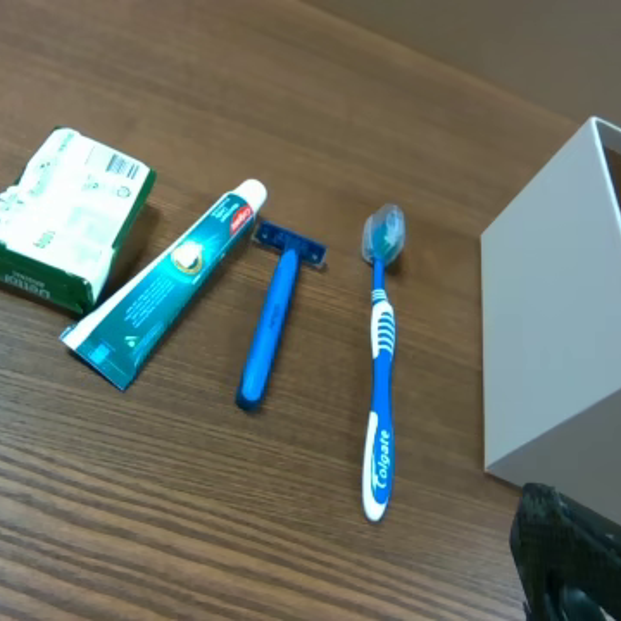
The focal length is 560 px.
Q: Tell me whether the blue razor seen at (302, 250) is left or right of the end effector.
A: right
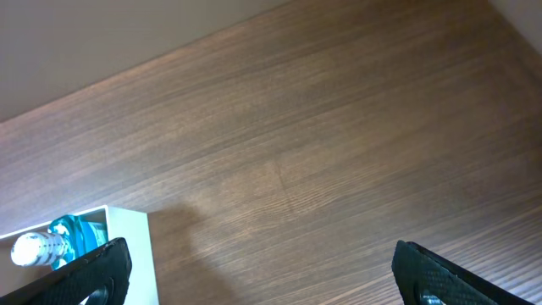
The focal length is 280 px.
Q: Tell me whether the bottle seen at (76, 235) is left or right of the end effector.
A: left
